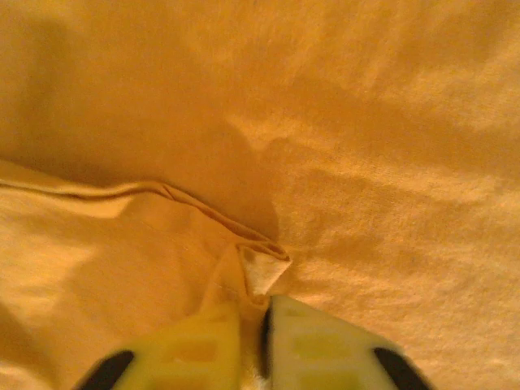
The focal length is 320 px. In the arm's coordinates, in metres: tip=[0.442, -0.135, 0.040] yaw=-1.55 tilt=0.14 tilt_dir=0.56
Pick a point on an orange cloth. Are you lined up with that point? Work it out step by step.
Orange cloth: at (264, 268)
Going straight down, the gripper lands at: (260, 314)
Gap right in the picture ≈ 0.000 m
Gap up in the picture ≈ 0.006 m
Picture right, in the arm's axes = (cos(yaw), sin(yaw)) = (cos(-1.55), sin(-1.55)) = (0.021, -1.000)
Picture up, in the arm's axes = (-sin(yaw), cos(yaw)) = (1.000, 0.021)
Move = gap right × picture right + gap up × picture up = 0.000 × (0.021, -1.000) + 0.006 × (1.000, 0.021) = (0.006, 0.000) m
Goal = tip + move = (0.442, -0.135) + (0.006, 0.000) = (0.448, -0.135) m
Distance to move = √(0.006² + 0.000²) = 0.006 m
Lined up (within 0.02 m)? 0.006 < 0.02, so yes
